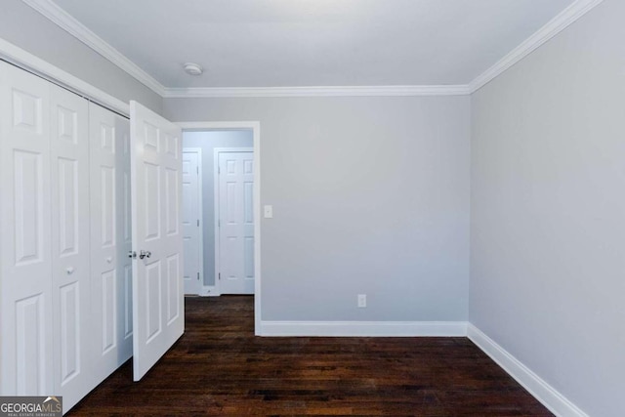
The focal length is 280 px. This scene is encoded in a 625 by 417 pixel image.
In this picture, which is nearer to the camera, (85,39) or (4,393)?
(4,393)

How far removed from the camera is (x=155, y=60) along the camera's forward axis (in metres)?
2.19

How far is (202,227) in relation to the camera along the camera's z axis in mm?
4023

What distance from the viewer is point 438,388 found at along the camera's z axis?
198 centimetres

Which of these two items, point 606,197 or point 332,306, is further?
point 332,306

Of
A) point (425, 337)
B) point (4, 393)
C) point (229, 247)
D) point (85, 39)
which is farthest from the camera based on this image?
point (229, 247)

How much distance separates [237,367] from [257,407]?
502mm

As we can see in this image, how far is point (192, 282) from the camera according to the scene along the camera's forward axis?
4.03 m

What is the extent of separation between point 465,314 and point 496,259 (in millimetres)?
761

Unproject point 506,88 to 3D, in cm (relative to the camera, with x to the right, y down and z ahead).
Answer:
(151, -94, 220)

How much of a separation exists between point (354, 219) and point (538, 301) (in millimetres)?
1489

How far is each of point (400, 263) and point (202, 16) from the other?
2.50 metres

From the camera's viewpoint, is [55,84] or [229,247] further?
[229,247]

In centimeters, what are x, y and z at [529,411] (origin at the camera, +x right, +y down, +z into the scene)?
(135, 127, 175)

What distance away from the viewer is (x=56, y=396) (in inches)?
64.6

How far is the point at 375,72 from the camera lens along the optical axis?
2.40m

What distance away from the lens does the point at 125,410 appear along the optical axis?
1.77 metres

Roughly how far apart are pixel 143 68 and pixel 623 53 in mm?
3092

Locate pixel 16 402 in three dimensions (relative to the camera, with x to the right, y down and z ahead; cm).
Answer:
(-153, 100, 145)

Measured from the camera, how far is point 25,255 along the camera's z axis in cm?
146

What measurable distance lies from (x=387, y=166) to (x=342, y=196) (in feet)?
1.72

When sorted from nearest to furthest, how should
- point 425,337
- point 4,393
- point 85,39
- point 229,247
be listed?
point 4,393, point 85,39, point 425,337, point 229,247

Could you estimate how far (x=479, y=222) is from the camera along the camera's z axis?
2.57m
